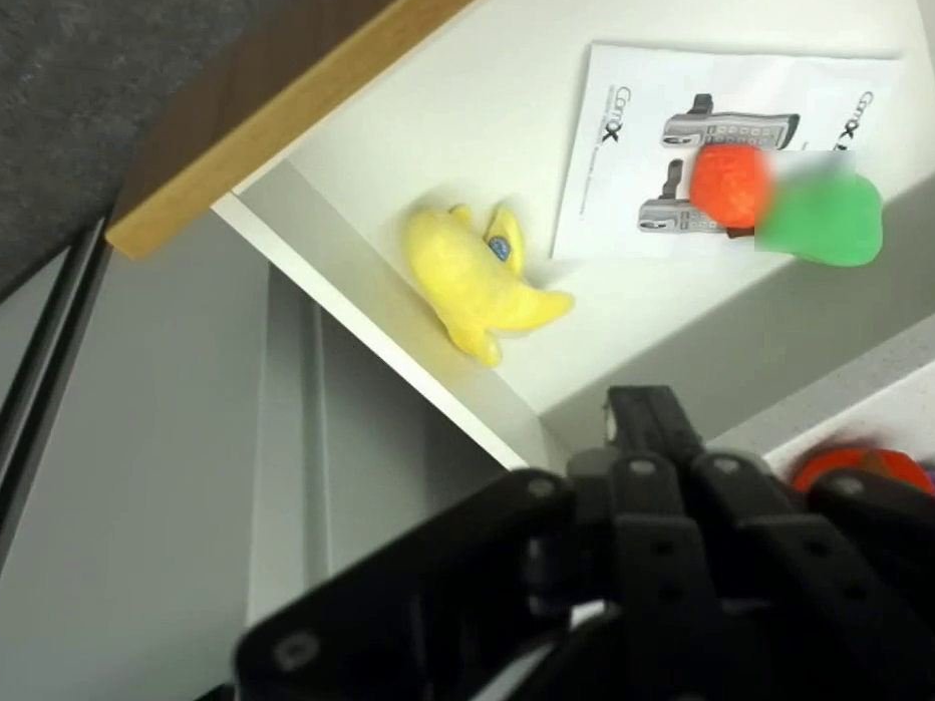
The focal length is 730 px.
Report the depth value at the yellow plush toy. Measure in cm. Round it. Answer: approximately 48cm
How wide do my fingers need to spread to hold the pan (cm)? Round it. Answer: not in the image
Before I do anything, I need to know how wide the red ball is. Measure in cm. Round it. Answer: approximately 5cm
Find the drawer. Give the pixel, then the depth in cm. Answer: 658,346, 60cm
